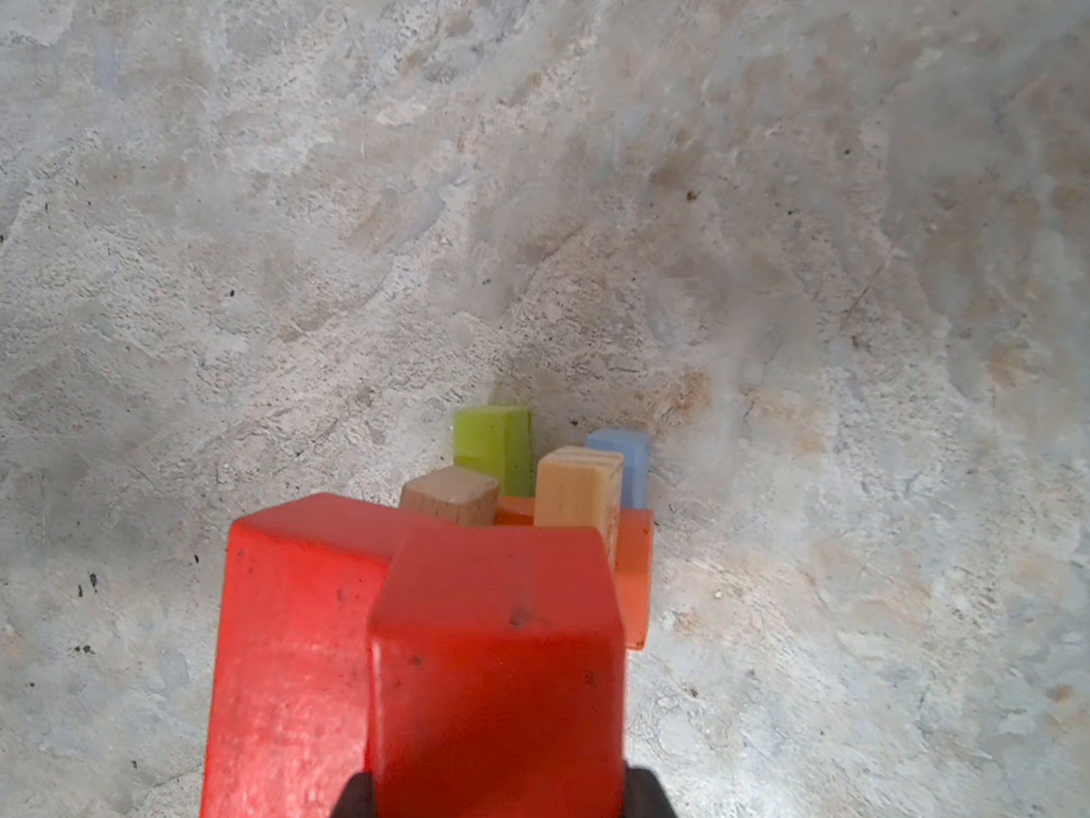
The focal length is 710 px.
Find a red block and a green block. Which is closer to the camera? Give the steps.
Red block: pixel (495, 751), depth ≈ 8.0 cm
Green block: pixel (489, 430), depth ≈ 19.4 cm
Depths: 8.0 < 19.4
Closer to the camera: red block
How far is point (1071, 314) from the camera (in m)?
0.178
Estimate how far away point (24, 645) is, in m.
0.290
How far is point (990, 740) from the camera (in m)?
0.187
